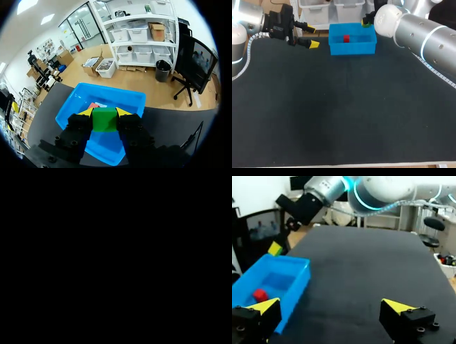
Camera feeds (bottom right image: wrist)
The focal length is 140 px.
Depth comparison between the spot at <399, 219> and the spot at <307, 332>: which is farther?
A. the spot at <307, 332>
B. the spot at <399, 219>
B
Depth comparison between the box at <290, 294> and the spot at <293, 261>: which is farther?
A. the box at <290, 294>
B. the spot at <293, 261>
B
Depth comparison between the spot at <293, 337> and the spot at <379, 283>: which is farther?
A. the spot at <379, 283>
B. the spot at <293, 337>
A
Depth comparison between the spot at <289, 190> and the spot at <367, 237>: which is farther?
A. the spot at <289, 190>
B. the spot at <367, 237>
A
